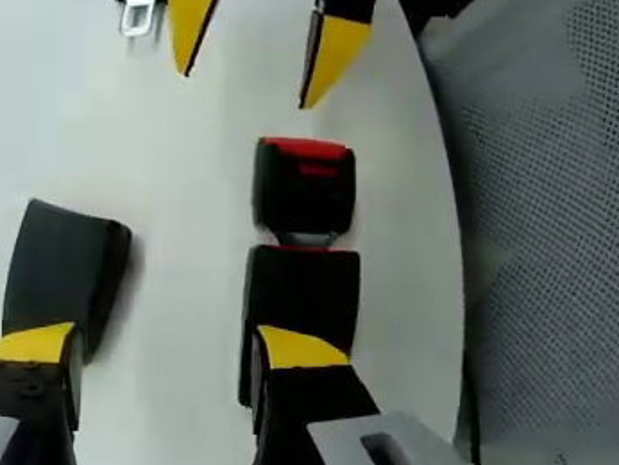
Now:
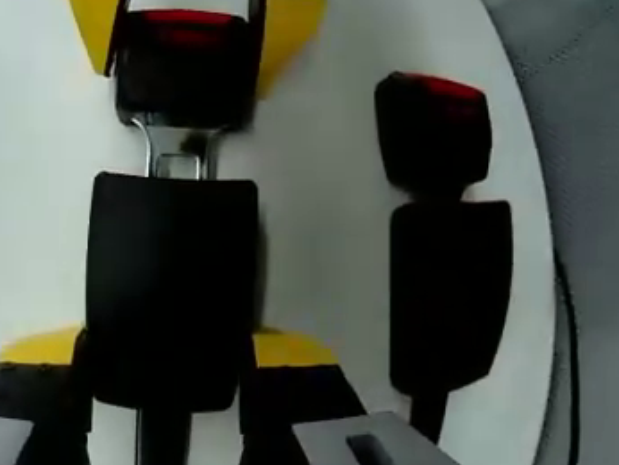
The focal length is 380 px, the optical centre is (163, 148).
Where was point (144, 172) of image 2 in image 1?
[72, 205]
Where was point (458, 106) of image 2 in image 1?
[320, 167]
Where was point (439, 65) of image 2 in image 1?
[344, 127]
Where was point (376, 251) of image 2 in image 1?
[238, 283]
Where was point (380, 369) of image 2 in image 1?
[232, 380]
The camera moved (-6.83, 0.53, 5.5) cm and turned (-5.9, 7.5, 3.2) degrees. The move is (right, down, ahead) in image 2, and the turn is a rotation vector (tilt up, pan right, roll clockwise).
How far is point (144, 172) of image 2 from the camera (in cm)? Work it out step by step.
Same point in image 1: (72, 205)
Lens distortion: small
Corrected for the turn = (72, 205) rotated by (5.9, -7.5, -3.2) degrees = (21, 173)
Parallax in x = 21 - 144 = -123 px
Pixels from centre = 21 - 163 = -142 px
Depth = (focal length * move right - pixels from centre * move ahead) / parallax = (380 * (-6.83) - (-142) * 5.5) / (-123) = (-2595.4 - (-781)) / (-123) = -1814.4 / (-123) = 14.8 cm
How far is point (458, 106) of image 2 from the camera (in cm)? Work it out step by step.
Same point in image 1: (320, 167)
Lens distortion: too large to triangulate
Depth ~ 11.6 cm
